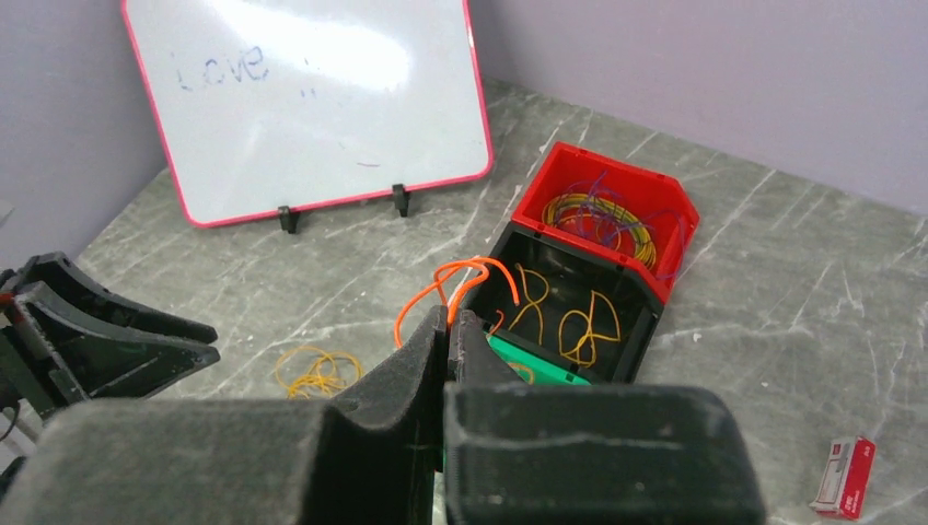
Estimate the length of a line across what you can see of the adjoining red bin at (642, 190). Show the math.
Real span ≈ 18.2 cm
Edges: (539, 170), (685, 250)
Span in pixels = √((685 - 539)² + (250 - 170)²) = 166 px
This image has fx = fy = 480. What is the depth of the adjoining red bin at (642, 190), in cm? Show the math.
Depth = focal length × real span / span in pixels = 480 × 18.2 / 166 = 52.6 cm
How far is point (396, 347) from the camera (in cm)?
53.9
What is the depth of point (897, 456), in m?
0.435
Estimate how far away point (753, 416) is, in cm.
46.4
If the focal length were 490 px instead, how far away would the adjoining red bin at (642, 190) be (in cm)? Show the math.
Depth = focal length × real span / span in pixels = 490 × 18.2 / 166 = 53.7 cm
